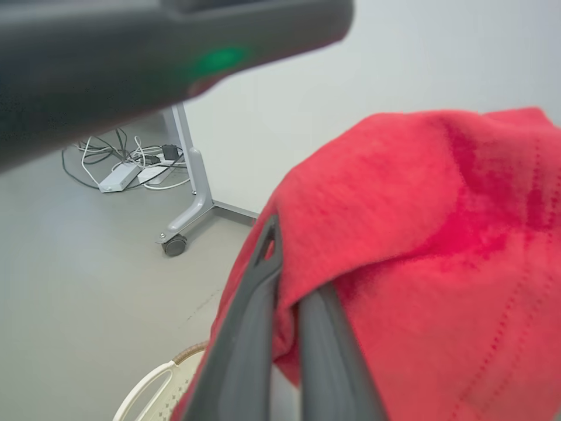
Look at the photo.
* **camera depth of the spot at pixel (208, 152) (m):** 0.766
* **camera depth of the spot at pixel (124, 150) (m):** 1.370
* **camera depth of the spot at pixel (553, 53) (m):** 0.338
* **camera depth of the spot at pixel (98, 291) (m):** 0.714
* **camera depth of the spot at pixel (127, 157) (m):** 1.291
* **camera depth of the spot at pixel (533, 99) (m):** 0.373
* **the spot at pixel (412, 32) depth (m):** 0.406
